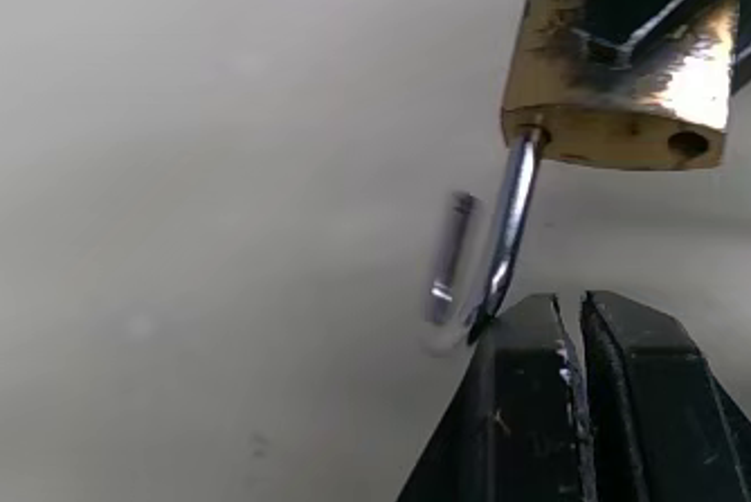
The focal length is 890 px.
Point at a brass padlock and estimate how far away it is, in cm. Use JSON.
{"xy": [655, 115], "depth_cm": 9.1}
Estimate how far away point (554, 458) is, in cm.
6.7
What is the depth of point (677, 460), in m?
0.067
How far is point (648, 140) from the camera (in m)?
0.095
